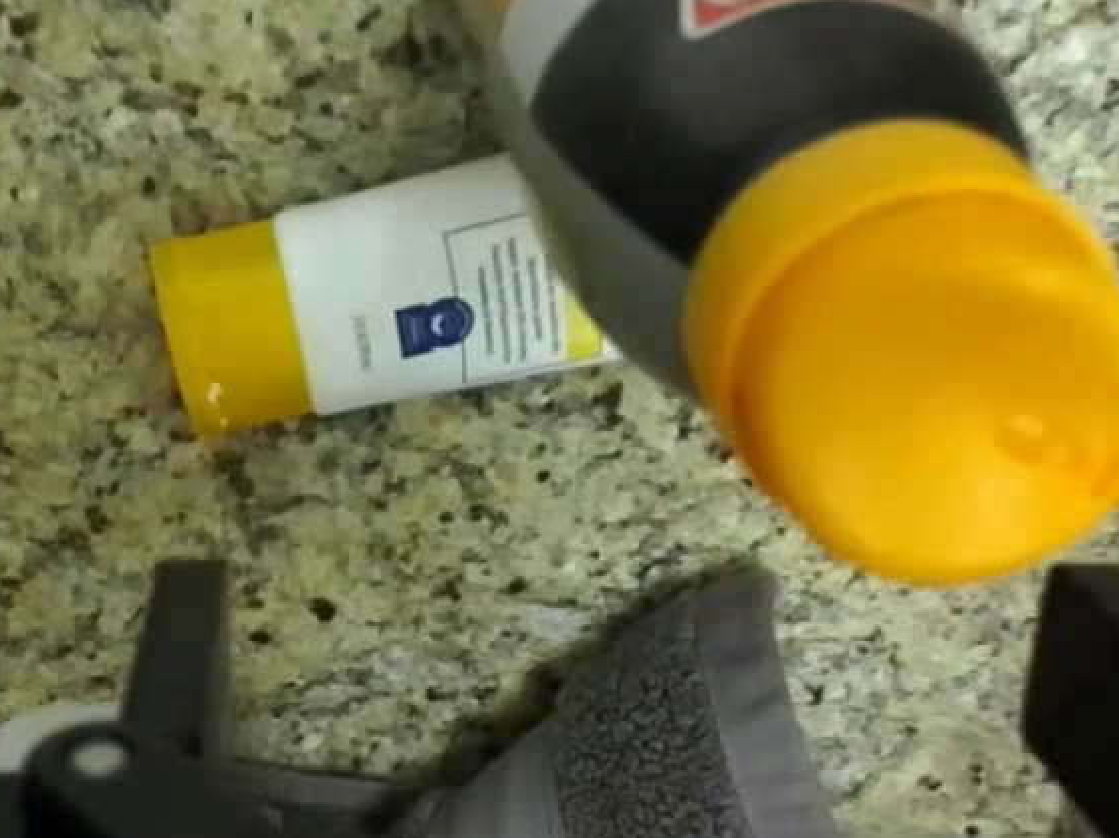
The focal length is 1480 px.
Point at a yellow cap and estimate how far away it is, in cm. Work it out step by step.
Location: (924, 357)
Endpoints: (790, 155), (1053, 549)
Apparent size = √((1053 − 790)² + (549 − 155)²) = 474 px
Real size ≈ 3.7 cm
Depth = focal length × real size / apparent size = 1480 × 3.7 / 474 = 11.6 cm
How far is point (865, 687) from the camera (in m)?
0.38
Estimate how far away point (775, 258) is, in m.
0.12
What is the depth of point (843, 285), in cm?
11.3
